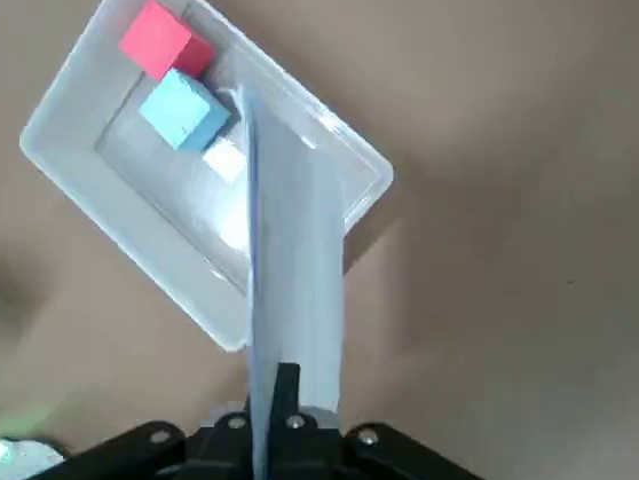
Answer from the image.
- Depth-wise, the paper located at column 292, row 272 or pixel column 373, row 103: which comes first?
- The paper located at column 292, row 272
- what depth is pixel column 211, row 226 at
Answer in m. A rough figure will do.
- ~0.53 meters
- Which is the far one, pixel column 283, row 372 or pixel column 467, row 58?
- Pixel column 467, row 58
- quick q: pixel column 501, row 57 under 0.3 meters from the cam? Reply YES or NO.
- NO
